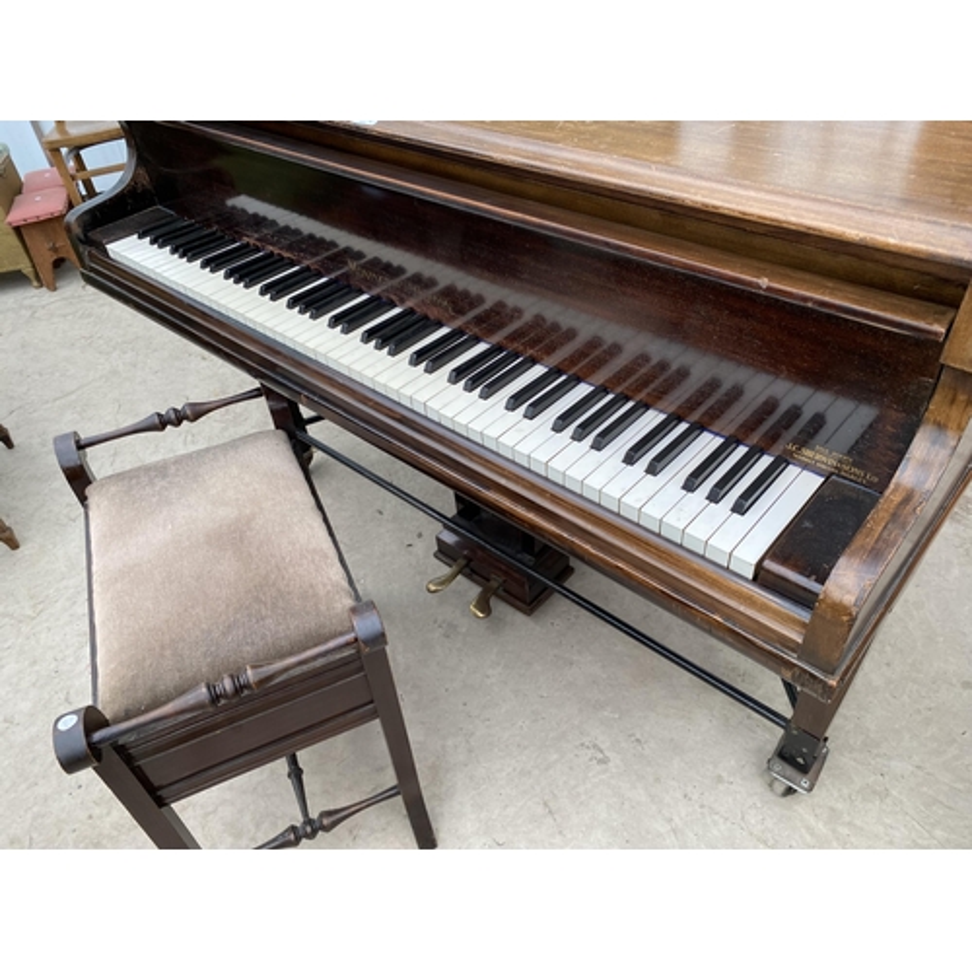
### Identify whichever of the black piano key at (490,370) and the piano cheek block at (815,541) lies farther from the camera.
black piano key

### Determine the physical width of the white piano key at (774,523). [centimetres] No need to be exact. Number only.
2

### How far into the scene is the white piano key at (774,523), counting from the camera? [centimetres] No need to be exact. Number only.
98

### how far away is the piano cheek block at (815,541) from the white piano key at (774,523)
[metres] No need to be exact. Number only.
0.04

